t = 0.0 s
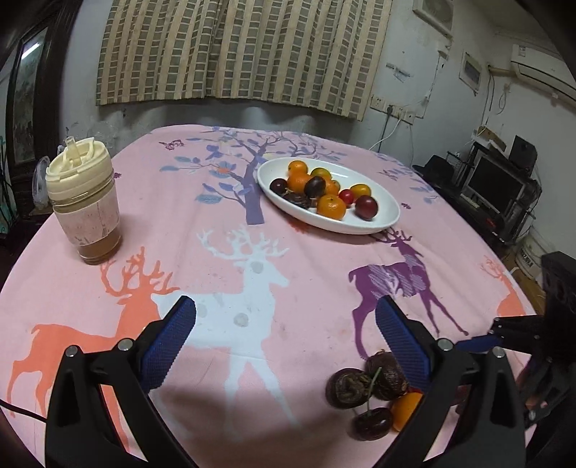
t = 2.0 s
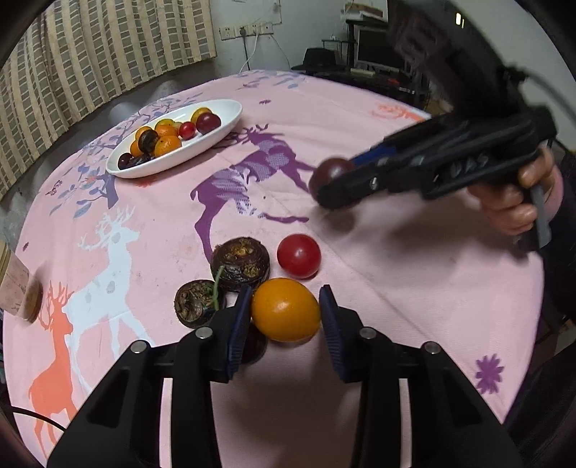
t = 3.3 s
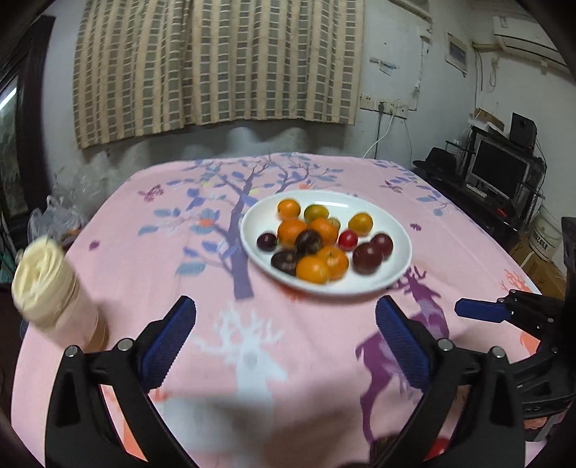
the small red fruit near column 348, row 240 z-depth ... 30.5 cm
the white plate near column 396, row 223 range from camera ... 34.1 cm
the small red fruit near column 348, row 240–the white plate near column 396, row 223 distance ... 10.9 cm
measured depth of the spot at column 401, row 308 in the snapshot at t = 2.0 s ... 13.2 cm
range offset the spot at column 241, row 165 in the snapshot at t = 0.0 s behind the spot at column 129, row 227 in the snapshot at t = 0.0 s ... 19.7 cm
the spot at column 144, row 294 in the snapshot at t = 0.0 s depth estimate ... 17.3 cm
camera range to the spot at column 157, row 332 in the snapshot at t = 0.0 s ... 7.3 cm
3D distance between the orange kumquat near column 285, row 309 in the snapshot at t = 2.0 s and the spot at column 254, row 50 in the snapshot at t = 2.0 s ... 140.4 cm
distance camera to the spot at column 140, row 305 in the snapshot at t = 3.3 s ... 21.7 cm
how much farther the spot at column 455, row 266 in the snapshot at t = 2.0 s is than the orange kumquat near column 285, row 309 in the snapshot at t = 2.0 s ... 3.5 cm
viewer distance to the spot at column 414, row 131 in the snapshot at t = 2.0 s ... 13.5 cm
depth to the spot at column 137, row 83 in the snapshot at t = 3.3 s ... 59.0 cm
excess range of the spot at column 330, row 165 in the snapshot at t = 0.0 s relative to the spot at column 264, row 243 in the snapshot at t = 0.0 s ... 20.3 cm
